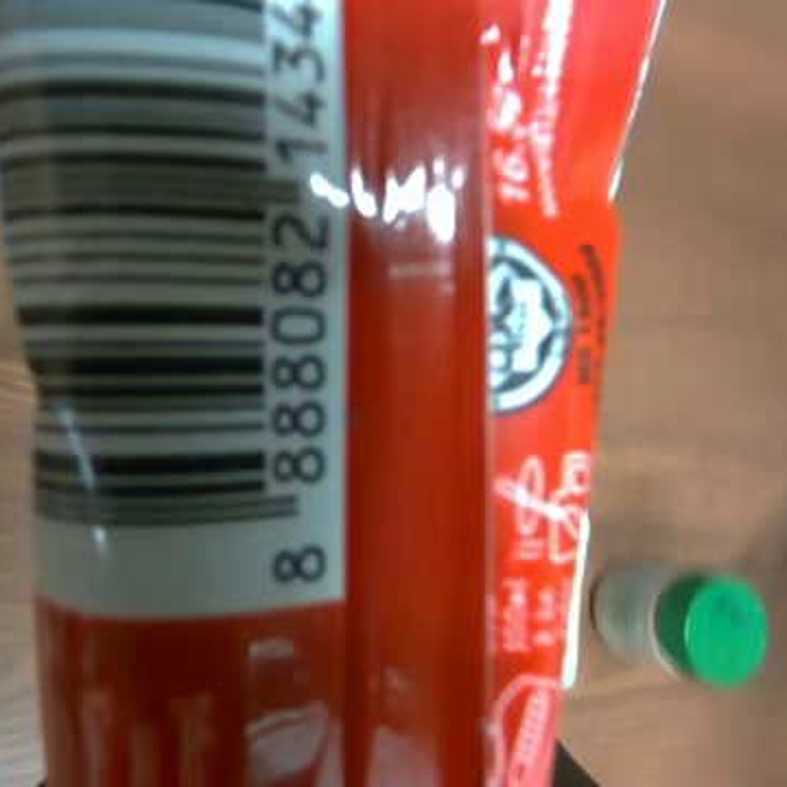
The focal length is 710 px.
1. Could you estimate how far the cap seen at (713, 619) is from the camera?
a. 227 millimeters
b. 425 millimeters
b.
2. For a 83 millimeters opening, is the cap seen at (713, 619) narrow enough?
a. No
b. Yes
b.
